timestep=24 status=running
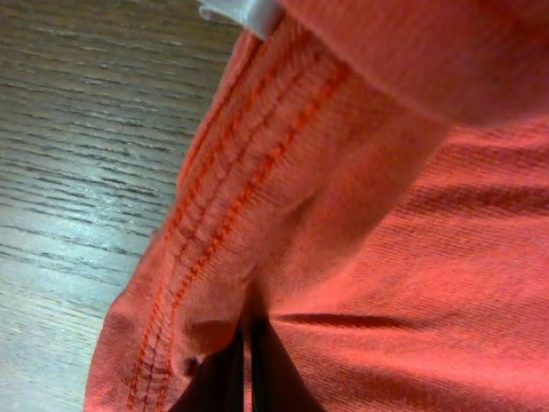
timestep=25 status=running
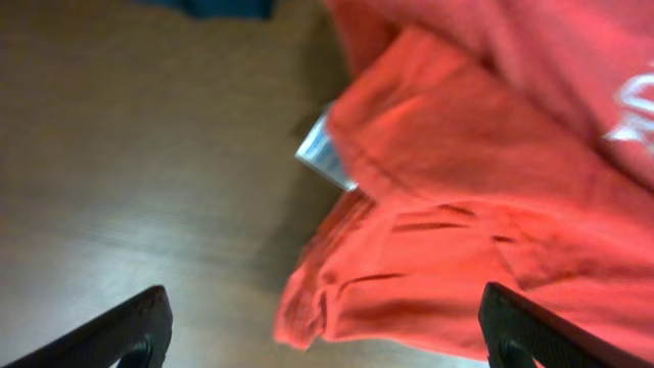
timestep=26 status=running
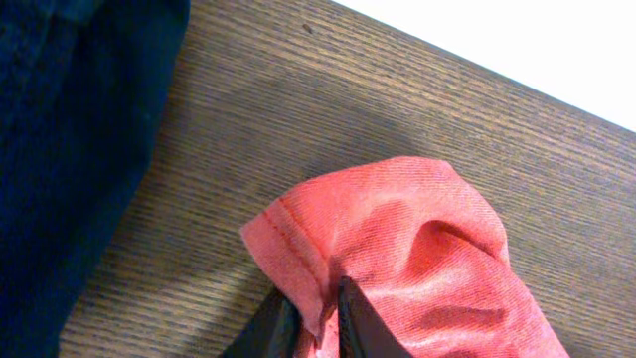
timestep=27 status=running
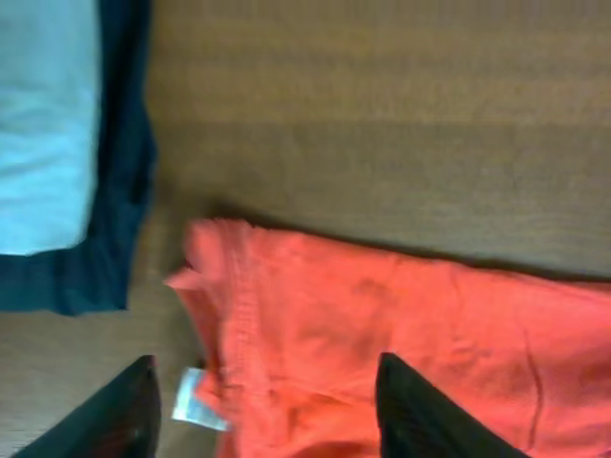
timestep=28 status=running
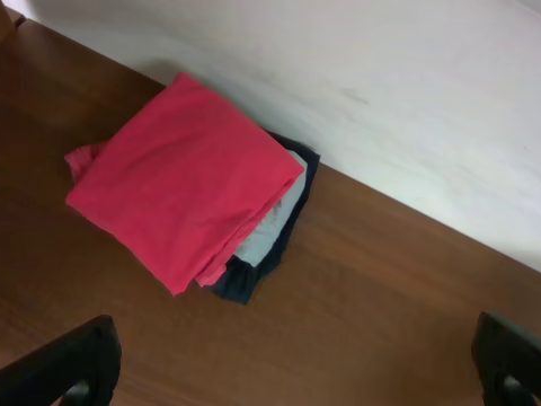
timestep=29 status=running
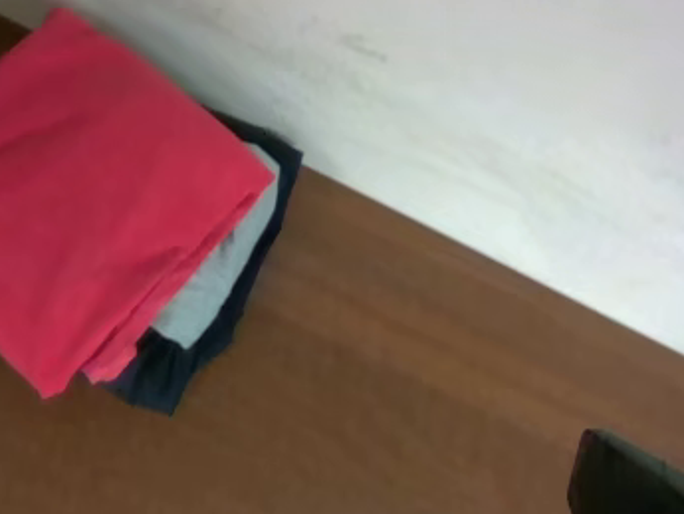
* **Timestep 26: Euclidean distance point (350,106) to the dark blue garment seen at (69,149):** 90mm.
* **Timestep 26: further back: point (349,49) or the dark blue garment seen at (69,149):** Point (349,49).
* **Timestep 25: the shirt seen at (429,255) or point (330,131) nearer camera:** Point (330,131).
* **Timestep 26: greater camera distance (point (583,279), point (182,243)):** Point (583,279).
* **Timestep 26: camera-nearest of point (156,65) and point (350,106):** Point (156,65).
